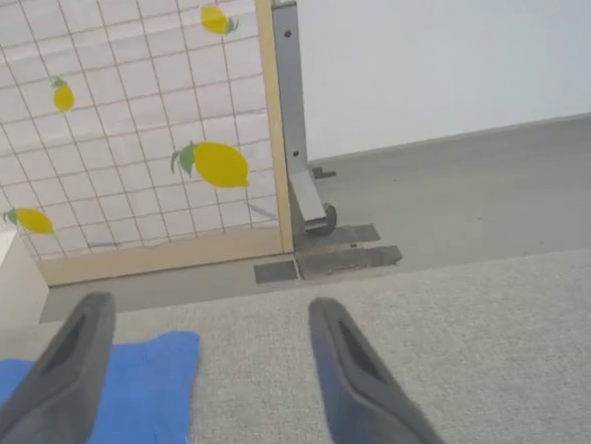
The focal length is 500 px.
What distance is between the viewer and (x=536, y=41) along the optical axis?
2.937 feet

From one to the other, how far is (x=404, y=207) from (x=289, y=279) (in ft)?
0.87

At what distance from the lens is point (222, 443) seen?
0.23m

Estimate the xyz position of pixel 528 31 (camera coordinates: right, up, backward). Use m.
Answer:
(0.358, 0.297, -0.883)

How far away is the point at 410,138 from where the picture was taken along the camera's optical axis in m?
0.96

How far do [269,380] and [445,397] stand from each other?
0.279 feet

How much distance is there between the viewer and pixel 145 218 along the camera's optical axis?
2.508ft

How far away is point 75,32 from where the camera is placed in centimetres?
59.0

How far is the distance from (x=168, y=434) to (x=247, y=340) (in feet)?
0.25

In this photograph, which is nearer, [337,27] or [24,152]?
[24,152]

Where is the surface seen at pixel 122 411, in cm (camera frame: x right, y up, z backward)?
(-8.8, -9.8, -23.6)

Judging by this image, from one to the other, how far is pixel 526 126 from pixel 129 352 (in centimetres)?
90.2

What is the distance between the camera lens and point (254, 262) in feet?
2.73

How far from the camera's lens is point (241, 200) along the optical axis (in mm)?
770

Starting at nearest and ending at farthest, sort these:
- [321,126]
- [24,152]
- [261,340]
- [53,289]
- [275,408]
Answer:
1. [275,408]
2. [261,340]
3. [24,152]
4. [53,289]
5. [321,126]

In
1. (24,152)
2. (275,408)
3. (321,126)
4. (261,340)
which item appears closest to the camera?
(275,408)

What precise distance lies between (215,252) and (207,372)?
22.28 inches

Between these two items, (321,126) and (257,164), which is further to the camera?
(321,126)

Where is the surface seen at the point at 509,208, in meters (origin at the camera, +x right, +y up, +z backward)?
(0.342, 0.019, -0.896)

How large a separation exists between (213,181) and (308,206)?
175 mm

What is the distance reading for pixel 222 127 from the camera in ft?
2.28

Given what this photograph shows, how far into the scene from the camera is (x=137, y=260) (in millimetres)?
807

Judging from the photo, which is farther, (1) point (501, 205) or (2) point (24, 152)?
(1) point (501, 205)
